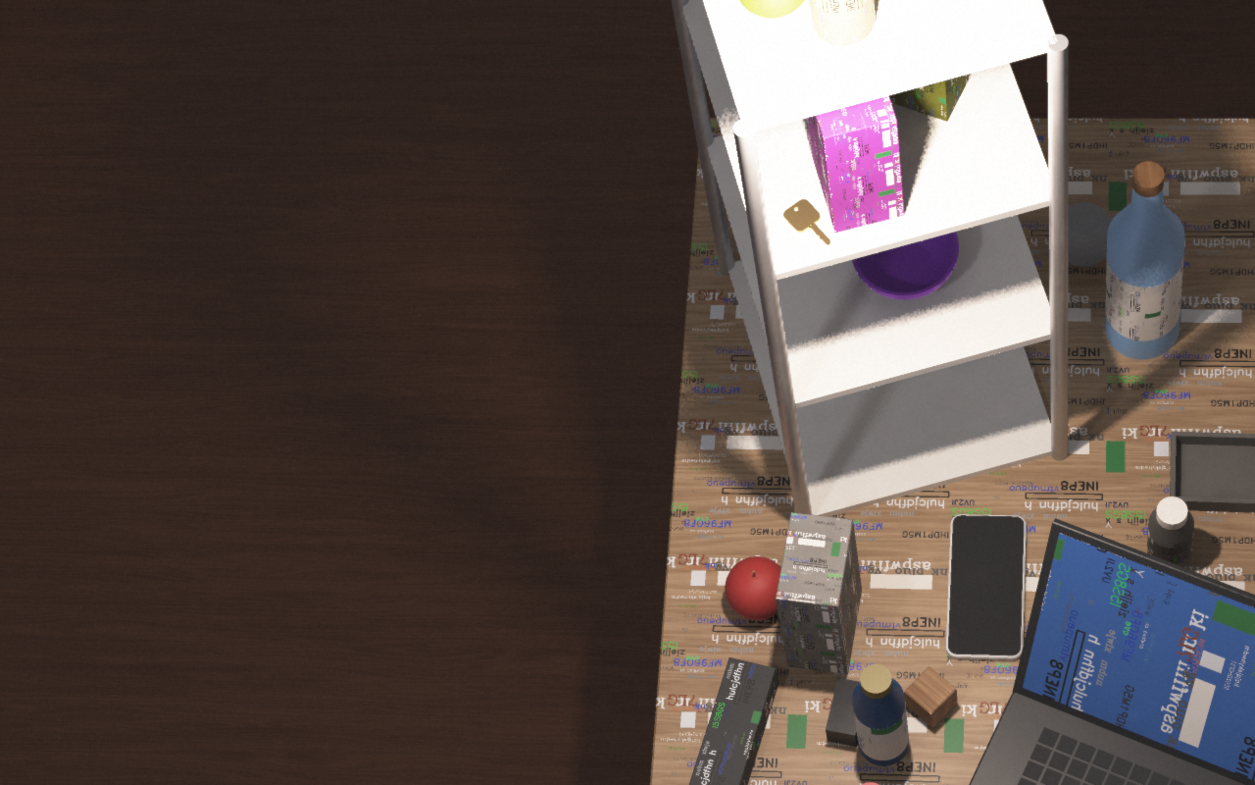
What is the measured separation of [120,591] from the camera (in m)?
4.444

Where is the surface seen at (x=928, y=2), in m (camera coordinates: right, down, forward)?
(0.251, -0.326, 2.810)

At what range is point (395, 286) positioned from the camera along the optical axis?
4.617 m

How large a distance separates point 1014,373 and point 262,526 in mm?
1347

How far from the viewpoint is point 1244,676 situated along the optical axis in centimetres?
316.3

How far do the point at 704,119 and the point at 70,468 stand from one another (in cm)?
153.2

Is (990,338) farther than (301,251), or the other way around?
(301,251)

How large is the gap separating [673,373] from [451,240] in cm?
38.1

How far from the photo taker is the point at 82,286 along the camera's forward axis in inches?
184.08

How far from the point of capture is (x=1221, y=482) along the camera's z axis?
133.52 inches

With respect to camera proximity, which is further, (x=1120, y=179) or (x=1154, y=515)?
(x=1120, y=179)

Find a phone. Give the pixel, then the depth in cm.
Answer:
(986,587), 336.1 cm

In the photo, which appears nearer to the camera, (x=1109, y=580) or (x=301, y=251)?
(x=1109, y=580)

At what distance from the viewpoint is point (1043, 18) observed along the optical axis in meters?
2.790

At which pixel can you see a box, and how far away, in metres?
(858, 163), 2.908 metres

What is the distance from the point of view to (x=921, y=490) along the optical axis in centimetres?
342.6

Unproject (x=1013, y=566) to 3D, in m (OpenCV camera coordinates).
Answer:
(0.386, 0.174, 3.368)

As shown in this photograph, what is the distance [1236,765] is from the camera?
3221 mm

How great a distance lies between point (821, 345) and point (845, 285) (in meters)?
0.070
